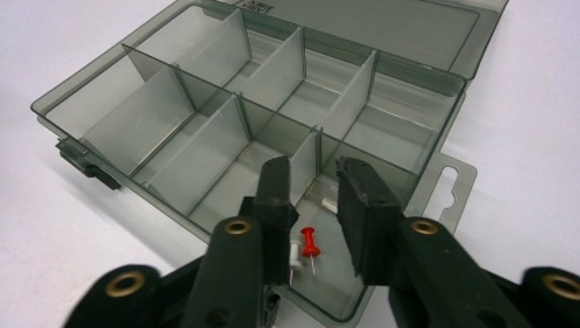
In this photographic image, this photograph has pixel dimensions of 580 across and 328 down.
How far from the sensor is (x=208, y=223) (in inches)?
6.35

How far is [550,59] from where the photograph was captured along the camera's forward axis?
0.206 meters

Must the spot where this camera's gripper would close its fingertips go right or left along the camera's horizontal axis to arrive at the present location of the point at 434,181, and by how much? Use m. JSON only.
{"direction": "right", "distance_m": 0.052}

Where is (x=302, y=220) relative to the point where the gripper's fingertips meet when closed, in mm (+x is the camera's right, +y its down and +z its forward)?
(-2, 24, 45)

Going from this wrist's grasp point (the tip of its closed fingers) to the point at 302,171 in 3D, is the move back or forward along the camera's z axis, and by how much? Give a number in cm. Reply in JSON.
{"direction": "forward", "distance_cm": 3.3}

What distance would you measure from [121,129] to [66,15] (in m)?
0.226

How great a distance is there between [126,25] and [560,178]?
349 mm

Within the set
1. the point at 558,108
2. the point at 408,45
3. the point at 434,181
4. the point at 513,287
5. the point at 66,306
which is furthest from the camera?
the point at 408,45

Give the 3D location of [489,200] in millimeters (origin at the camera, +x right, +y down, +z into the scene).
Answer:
(105, 19, 156)

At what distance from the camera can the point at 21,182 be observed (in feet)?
0.613

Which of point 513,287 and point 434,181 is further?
point 434,181

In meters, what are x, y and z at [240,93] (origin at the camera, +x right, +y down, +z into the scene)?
(-0.026, -0.036, 0.154)

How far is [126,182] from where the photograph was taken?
135 mm

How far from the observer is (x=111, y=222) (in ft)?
0.548

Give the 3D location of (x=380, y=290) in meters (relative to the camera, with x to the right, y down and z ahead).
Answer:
(0.042, 0.059, 0.137)

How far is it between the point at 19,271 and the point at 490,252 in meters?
0.240

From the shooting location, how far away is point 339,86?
204 millimetres

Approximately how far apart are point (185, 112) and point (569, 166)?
22.8 centimetres

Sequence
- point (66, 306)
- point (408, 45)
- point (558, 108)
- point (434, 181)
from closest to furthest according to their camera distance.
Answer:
point (434, 181)
point (66, 306)
point (558, 108)
point (408, 45)

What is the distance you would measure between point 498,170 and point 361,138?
7.7cm

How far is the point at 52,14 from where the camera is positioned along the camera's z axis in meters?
0.295

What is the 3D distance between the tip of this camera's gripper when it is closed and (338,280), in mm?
58

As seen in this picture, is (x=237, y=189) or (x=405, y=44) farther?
(x=405, y=44)

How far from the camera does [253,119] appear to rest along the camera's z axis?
16.3cm

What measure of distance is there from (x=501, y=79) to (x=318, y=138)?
0.152m

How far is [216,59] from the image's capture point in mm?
199

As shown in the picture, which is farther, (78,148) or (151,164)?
(151,164)
